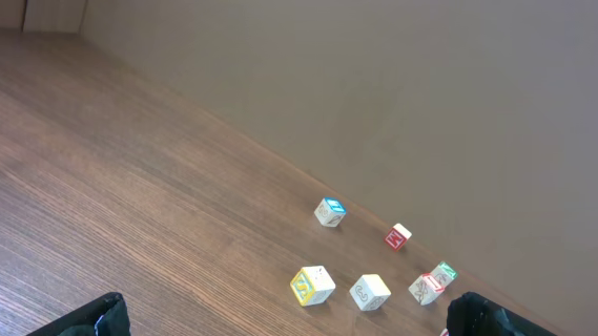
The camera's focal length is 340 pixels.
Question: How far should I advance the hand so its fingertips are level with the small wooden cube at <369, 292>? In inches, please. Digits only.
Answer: 9

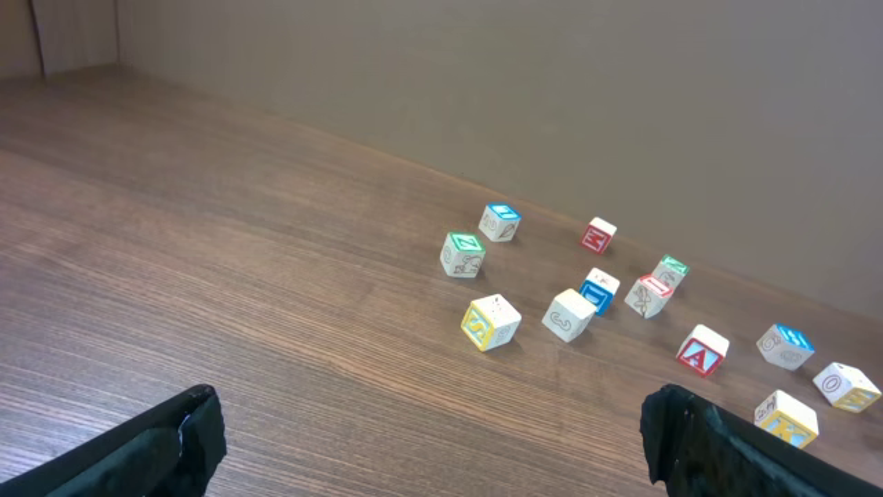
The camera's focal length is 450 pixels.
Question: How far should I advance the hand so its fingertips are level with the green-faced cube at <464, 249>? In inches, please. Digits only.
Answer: 11

